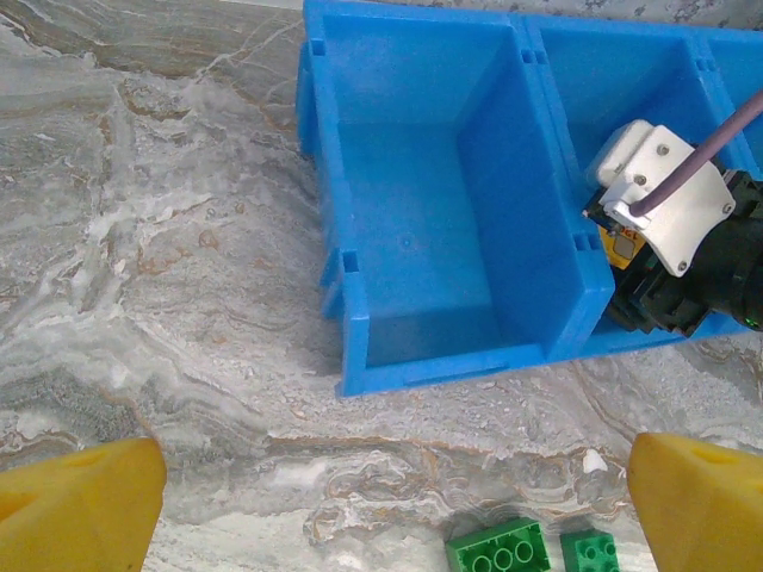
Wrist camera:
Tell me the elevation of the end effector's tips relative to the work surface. 24.5 centimetres
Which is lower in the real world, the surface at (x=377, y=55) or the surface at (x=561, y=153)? the surface at (x=377, y=55)
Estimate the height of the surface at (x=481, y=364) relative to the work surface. 5.6 centimetres
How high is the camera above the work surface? 34.1 centimetres
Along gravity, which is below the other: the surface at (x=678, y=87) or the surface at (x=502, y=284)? the surface at (x=502, y=284)
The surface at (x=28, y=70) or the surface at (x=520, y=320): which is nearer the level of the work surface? the surface at (x=28, y=70)
